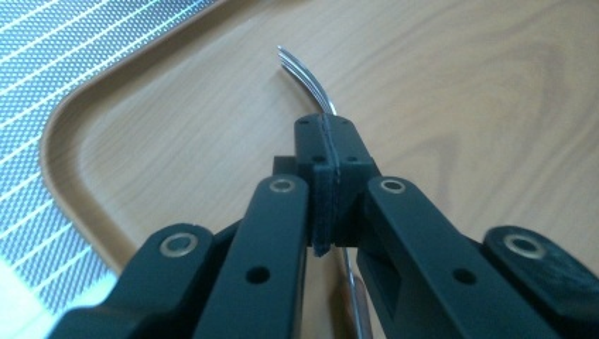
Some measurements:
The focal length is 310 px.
More than 230 mm between the camera and the fork at 311,81? True or false? If it isn't there, say "null".
Answer: False.
what is distance of the spot at 202,23 to the camera
Answer: 140 mm.
Depth-wise, how much farther is the wooden tray at 451,91 than the spot at 211,79? If it isn't there, say "null".
Answer: 22 mm.
